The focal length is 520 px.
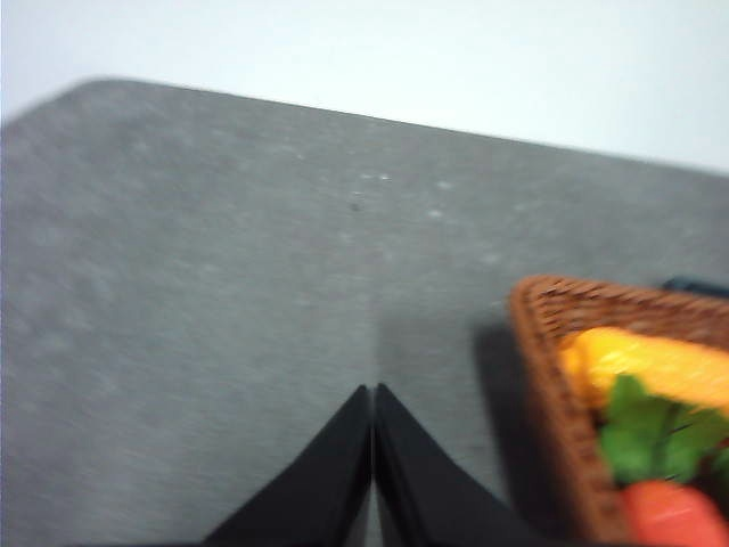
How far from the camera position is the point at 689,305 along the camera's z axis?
1.016ft

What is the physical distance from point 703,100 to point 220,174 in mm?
665

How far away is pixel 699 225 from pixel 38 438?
2.111ft

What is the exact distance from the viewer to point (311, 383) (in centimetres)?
29.1

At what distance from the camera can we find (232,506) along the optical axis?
223mm

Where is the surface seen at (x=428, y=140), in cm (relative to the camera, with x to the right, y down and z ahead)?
(6.6, -17.5, 68.5)

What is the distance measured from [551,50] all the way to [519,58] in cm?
4.2

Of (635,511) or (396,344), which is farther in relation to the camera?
(396,344)

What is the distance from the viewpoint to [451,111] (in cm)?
72.6

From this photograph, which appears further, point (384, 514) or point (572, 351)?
point (572, 351)

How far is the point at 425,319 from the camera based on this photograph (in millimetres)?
358

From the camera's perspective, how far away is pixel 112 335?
0.294 meters

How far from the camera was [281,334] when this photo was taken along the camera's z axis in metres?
0.320

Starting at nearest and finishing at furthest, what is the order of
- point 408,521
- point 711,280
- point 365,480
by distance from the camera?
point 408,521 < point 365,480 < point 711,280

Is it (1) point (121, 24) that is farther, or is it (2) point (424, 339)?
(1) point (121, 24)

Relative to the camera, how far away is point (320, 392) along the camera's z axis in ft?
0.939

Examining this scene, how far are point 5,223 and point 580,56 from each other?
2.201 feet

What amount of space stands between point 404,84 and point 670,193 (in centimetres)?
37.2

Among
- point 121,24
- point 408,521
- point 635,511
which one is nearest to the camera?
point 408,521

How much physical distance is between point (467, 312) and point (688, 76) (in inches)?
22.56

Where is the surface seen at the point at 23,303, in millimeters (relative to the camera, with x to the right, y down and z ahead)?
(-207, 18, 302)

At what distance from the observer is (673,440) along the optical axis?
22.0 centimetres

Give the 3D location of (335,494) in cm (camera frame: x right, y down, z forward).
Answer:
(-0.7, 3.4, 7.9)
